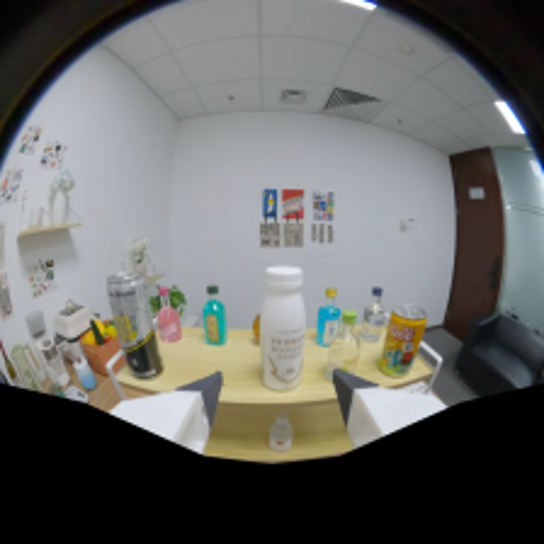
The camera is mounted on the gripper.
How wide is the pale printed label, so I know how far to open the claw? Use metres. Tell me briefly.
Roughly 0.042 metres.
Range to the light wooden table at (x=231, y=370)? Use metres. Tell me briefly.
Looks like 0.274 metres.
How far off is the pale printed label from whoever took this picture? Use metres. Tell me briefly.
It's roughly 0.222 metres from the lens.
